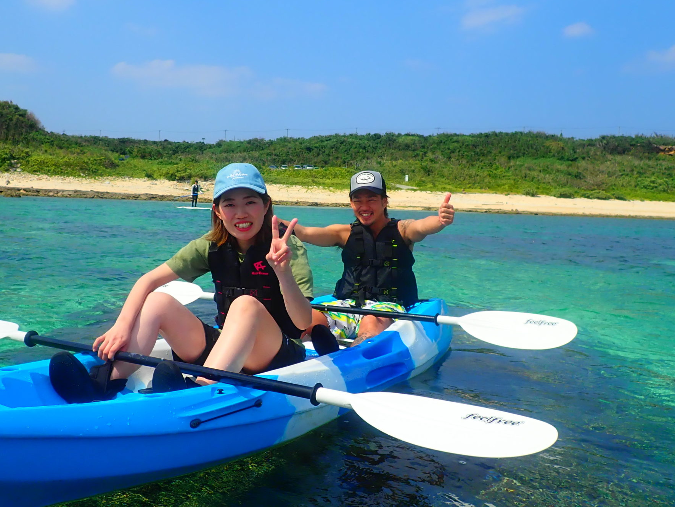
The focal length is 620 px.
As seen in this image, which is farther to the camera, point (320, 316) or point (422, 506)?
point (320, 316)

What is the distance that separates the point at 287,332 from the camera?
3365 millimetres

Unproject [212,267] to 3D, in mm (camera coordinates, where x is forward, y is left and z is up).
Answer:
(3242, 664, -76)

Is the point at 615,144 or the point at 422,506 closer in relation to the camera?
the point at 422,506

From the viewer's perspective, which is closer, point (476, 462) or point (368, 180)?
point (476, 462)

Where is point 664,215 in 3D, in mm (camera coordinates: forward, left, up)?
(27130, -13523, 1620)

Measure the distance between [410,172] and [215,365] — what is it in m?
30.6

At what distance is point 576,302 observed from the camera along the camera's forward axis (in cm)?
878

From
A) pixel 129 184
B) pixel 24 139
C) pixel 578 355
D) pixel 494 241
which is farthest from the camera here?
pixel 24 139

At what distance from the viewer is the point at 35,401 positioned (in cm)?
274

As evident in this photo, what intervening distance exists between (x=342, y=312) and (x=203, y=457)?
6.44ft

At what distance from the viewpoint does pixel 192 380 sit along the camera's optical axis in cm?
297

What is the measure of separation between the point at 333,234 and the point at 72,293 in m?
4.17

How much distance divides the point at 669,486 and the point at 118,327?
9.45ft

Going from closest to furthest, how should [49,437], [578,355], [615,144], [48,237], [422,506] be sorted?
1. [49,437]
2. [422,506]
3. [578,355]
4. [48,237]
5. [615,144]

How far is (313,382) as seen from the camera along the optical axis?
3.27m

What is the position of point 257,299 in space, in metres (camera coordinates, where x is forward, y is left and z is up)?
(3.00, 0.39, -0.23)

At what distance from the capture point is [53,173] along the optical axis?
91.9 ft

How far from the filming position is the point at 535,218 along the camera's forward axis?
24501 mm

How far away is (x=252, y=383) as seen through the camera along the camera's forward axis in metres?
2.76

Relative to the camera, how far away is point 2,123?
34712 mm

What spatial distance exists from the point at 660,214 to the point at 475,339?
79.6 feet

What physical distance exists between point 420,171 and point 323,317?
29599 millimetres
